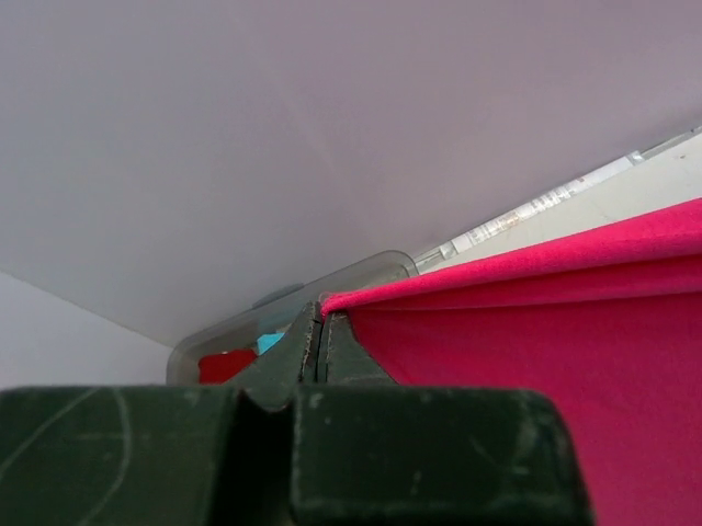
is the spot at pixel <289, 310> nearer to camera compared to the spot at pixel <119, 266>
True or false? False.
In this picture, how far from the camera is the spot at pixel <83, 232>? About 48.8 cm.
Let me check the distance from the spot at pixel <500, 34> to the spot at pixel <120, 88>. About 37.5 cm.
